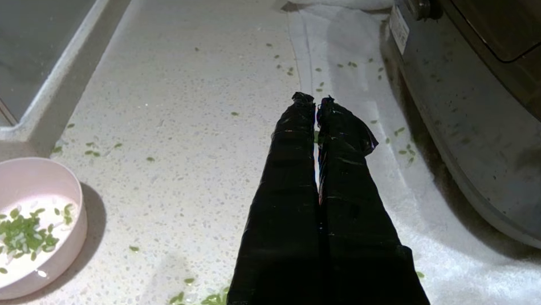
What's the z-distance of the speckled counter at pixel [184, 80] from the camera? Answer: Its depth is about 46.5cm.
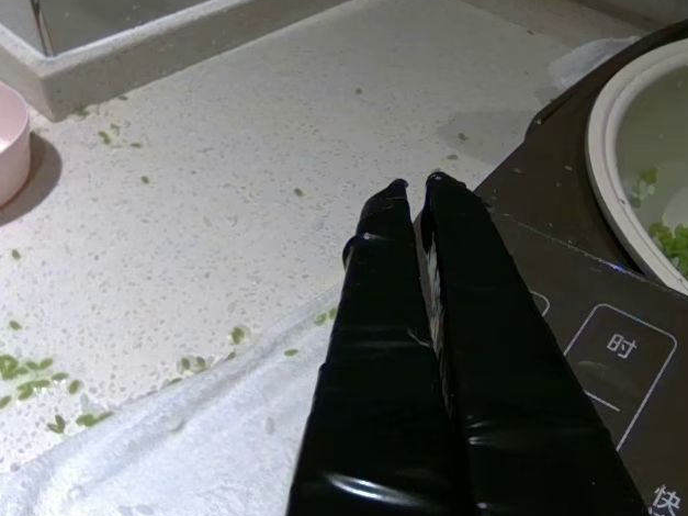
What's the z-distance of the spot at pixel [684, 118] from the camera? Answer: Its depth is about 32.1cm.
